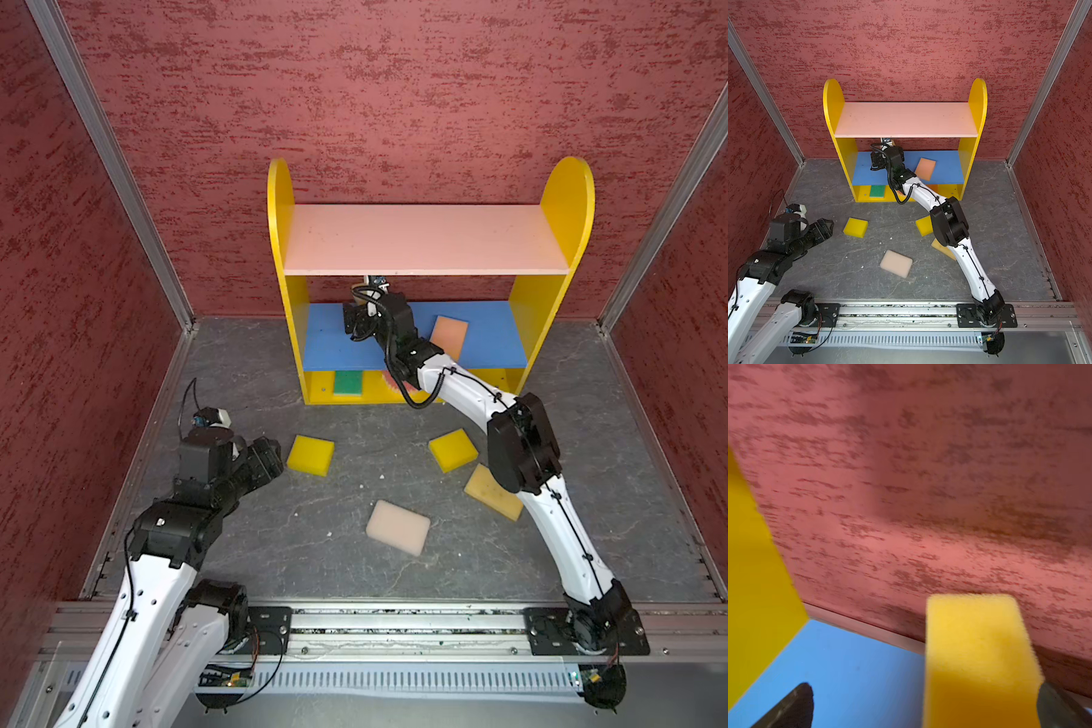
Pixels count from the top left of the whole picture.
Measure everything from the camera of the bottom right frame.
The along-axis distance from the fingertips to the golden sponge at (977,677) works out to 3.4 centimeters.
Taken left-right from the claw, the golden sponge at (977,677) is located 3.5 centimeters right.
